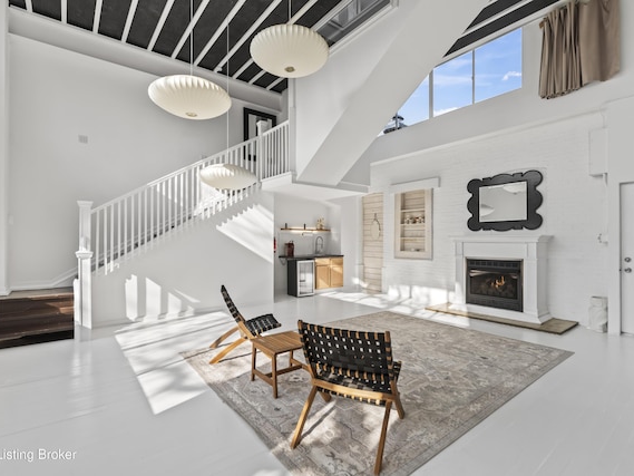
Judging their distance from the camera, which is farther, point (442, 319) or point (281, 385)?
point (442, 319)

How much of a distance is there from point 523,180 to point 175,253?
6.44 meters

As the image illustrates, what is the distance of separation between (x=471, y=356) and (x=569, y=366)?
0.98 m

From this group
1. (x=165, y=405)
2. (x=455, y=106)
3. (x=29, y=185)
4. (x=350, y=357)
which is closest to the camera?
(x=350, y=357)

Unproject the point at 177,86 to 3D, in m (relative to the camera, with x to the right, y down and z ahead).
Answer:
(-1.47, -1.60, 3.39)

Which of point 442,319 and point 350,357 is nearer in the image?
point 350,357

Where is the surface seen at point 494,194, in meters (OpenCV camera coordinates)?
(3.41, -0.84, 6.39)

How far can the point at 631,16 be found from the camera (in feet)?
15.4

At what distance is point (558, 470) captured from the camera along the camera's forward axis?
6.65ft

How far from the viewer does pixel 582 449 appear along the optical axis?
223 cm

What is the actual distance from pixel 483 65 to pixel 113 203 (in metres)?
7.06

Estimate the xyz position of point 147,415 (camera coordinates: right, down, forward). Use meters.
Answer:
(-1.35, 1.41, 2.55)

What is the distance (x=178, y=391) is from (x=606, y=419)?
3.53 meters

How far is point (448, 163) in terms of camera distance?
7.13 meters

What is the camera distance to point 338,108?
4.93 m

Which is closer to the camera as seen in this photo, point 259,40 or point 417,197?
point 259,40

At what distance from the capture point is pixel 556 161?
224 inches

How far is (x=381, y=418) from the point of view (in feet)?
8.37

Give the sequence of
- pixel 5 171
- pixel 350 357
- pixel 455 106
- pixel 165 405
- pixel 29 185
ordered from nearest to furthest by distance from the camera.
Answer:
pixel 350 357
pixel 165 405
pixel 5 171
pixel 29 185
pixel 455 106

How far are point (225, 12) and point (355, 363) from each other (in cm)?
623

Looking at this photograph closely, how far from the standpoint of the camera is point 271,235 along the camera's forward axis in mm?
7031

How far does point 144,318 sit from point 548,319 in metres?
6.83

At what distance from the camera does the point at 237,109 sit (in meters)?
8.17
